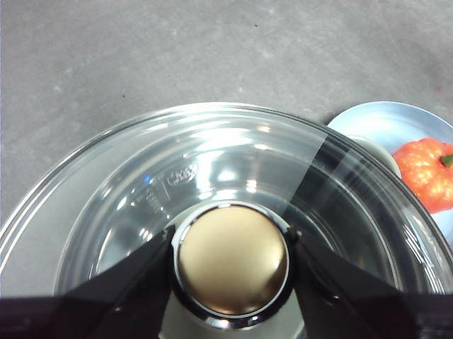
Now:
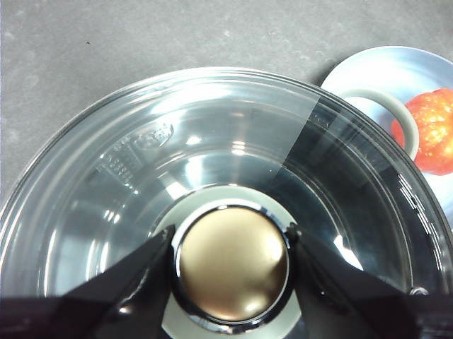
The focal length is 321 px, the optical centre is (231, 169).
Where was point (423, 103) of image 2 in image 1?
[410, 150]
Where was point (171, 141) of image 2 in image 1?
[195, 179]
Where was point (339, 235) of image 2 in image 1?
hidden
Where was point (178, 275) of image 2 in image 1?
moved
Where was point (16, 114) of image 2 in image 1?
[60, 155]
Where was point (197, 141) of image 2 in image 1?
[217, 177]
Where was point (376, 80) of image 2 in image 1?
[371, 130]
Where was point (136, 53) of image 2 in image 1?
[164, 105]
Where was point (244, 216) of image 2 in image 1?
moved
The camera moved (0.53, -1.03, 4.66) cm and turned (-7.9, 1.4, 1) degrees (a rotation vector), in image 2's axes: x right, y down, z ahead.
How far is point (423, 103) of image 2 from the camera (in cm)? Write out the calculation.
Match in image 1: (410, 150)
Lens distortion: small
Without the rotation = (410, 150) rotated by (7.9, -1.4, -1) degrees = (402, 102)
Parallax in x = 402 − 423 = -21 px
Pixels from centre = 402 − 231 = 171 px
Depth = (focal length × move right − pixels from centre × move ahead) / parallax = (321 × 0.53 − 171 × 4.66) / (-21) = (170.13 − 796.86) / (-21) = -626.73 / (-21) = 29.8 cm
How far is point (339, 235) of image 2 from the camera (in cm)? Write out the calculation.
Match in image 1: hidden, so can't triangulate
Depth ≈ 21.1 cm
